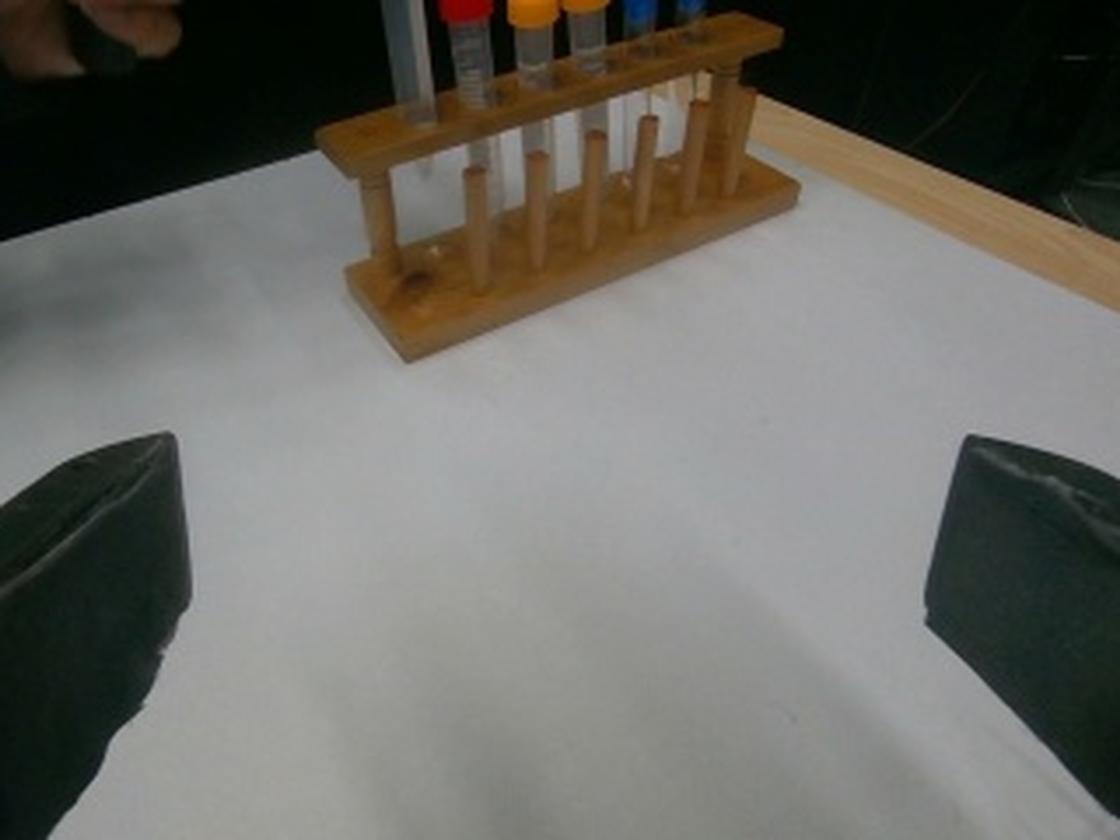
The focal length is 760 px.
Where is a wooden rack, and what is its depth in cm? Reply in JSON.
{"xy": [446, 288], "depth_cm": 35.3}
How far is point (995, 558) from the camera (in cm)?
7.7
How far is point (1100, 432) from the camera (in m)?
0.288
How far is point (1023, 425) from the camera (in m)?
0.294
